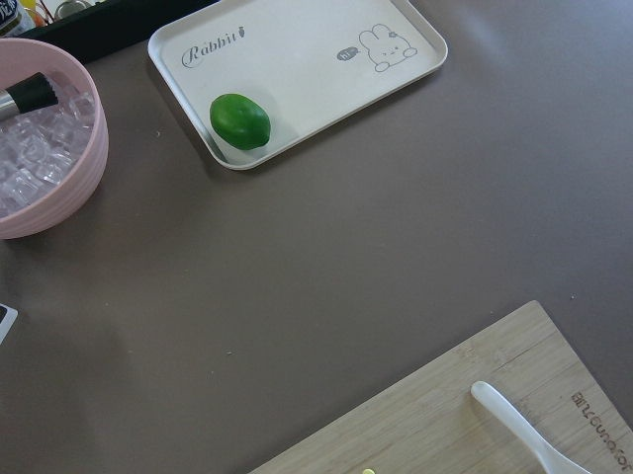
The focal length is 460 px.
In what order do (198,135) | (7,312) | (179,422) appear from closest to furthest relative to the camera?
(179,422), (7,312), (198,135)

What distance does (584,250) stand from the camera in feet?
1.52

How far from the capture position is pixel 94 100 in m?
0.42

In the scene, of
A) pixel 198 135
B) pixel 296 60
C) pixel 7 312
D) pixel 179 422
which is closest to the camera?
pixel 179 422

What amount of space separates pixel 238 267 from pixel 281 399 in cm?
13.2

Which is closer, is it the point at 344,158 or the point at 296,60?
the point at 344,158

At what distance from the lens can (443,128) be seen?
0.52 m

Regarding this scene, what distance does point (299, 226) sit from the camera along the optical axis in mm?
473

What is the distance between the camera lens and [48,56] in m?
0.44

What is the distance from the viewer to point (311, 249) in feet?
1.52

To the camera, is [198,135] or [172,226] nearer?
[172,226]

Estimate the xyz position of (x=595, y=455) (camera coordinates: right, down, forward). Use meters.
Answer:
(0.235, 0.183, 0.386)

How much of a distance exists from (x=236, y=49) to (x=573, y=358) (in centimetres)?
48.8

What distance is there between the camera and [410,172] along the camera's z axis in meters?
0.50

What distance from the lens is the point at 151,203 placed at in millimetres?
480

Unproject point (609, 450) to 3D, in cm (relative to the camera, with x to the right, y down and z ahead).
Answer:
(24.9, 18.0, 38.8)

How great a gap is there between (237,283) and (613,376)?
360 millimetres

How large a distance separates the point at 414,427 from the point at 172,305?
247 millimetres

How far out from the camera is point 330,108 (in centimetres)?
52.0

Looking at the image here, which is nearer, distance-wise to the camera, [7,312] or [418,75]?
[7,312]

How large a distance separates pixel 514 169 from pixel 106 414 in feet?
1.55

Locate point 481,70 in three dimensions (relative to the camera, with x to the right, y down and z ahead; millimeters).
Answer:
(195, -202, 547)

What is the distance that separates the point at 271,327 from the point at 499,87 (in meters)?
0.38
